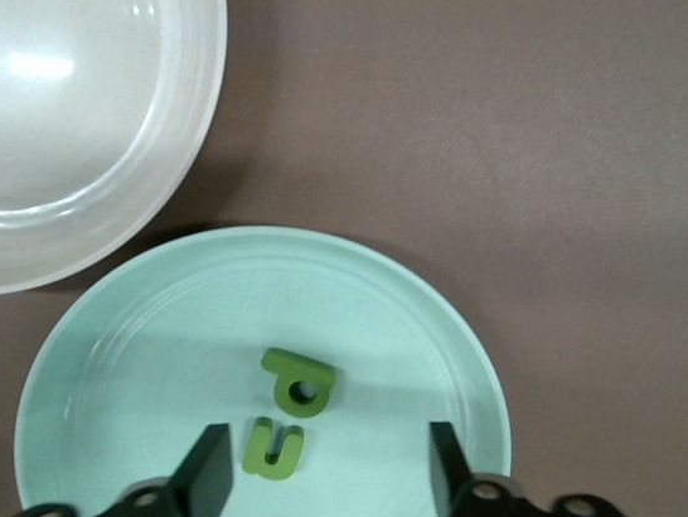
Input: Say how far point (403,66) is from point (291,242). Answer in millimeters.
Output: 85 millimeters
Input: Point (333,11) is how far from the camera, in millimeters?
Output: 194 millimeters
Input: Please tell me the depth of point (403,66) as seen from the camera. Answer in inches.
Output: 7.8 inches
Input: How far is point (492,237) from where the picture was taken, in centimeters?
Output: 21.0 centimeters
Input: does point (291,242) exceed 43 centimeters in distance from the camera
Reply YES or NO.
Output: NO
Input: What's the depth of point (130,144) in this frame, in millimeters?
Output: 196 millimeters
